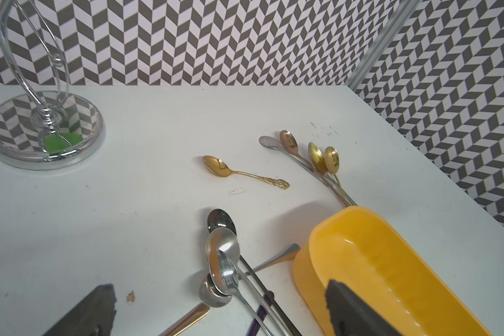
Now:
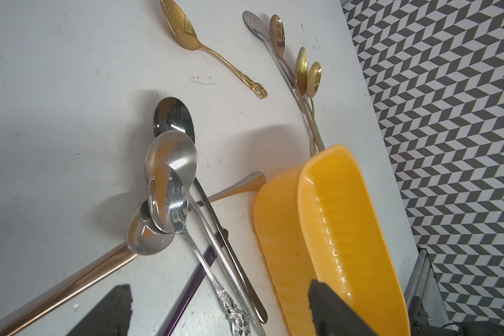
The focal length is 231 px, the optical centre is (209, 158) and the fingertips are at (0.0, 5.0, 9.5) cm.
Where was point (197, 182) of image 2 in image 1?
[242, 259]
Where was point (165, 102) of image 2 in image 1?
[213, 212]
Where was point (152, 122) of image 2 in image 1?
[207, 226]
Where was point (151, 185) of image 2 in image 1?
[210, 263]
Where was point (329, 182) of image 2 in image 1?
[366, 240]
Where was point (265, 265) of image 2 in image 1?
[316, 321]
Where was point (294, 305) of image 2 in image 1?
out of view
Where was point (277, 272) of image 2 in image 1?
[324, 323]
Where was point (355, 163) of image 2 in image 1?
[379, 218]
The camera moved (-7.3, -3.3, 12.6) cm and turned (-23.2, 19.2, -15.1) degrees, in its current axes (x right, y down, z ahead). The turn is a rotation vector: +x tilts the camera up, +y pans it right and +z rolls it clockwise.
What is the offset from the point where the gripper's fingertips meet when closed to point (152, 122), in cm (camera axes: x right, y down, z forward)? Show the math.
Match in image 1: (207, 226)
Lens distortion: small
With the camera's turn undone = (207, 226) rotated by (23.2, -19.2, 15.1) degrees = (121, 118)
Disparity in x = 121 - 152 = -31 px
Pixels from centre = 121 - 209 = -88 px
Depth = (focal length * move right - pixels from centre * move ahead) / disparity = (231 * (-7.3) - (-88) * 12.6) / (-31) = (-1686.3 - (-1108.8)) / (-31) = -577.5 / (-31) = 18.6 cm
Right of the camera = (x - centre x) * depth / focal length = (152 - 209) * 18.6 / 231 = -4.6 cm
Down from the camera = (y - centre y) * depth / focal length = (122 - 158) * 18.6 / 231 = -2.9 cm
From the fingertips = (right, down, depth) - fingertips = (-4.6, -2.9, 18.6) - (0.0, 5.0, 9.5) = (-4.6, -7.9, 9.1) cm
Would the fingertips close on that exact spot? no
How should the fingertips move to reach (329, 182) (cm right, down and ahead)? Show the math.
Match in image 1: (366, 240)
Lens distortion: small
With the camera's turn undone = (366, 240) rotated by (23.2, -19.2, 15.1) degrees = (255, 161)
Disparity in x = 255 - 329 = -74 px
Pixels from centre = 255 - 209 = 46 px
Depth = (focal length * move right - pixels from centre * move ahead) / disparity = (231 * (-7.3) - 46 * 12.6) / (-74) = (-1686.3 - 579.6) / (-74) = -2265.9 / (-74) = 30.6 cm
Right of the camera ~ 15.7 cm
Down from the camera ~ 2.9 cm
From the fingertips = (right, down, depth) - fingertips = (15.7, 2.9, 30.6) - (0.0, 5.0, 9.5) = (15.7, -2.1, 21.1) cm
Would the fingertips close on that exact spot? no
